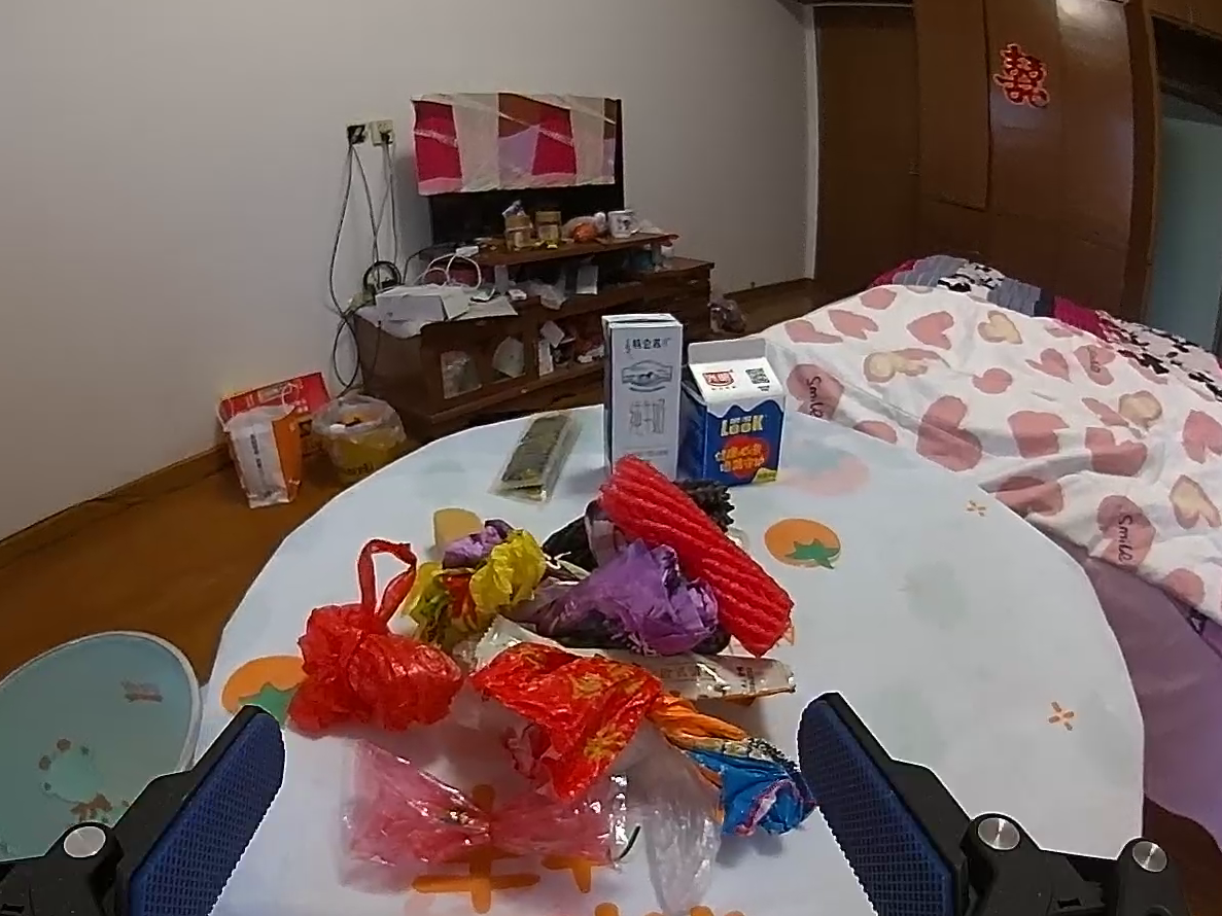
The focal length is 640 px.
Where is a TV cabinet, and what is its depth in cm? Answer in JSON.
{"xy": [531, 335], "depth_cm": 210.6}
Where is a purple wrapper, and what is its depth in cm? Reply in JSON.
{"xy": [646, 602], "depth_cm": 26.8}
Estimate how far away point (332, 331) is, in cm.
210.4
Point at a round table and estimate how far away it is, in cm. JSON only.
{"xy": [902, 633], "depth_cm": 32.7}
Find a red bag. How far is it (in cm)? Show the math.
Location: (367, 664)
Edge pixels: (369, 542), (378, 730)
Span in the image = sqrt((378 - 369)^2 + (730 - 542)^2) = 188 px
Real span: about 9.1 cm
Depth = focal length * real span / span in the image = 640 * 9.1 / 188 = 31.0 cm
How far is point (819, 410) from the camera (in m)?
0.946
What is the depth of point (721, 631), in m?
0.285
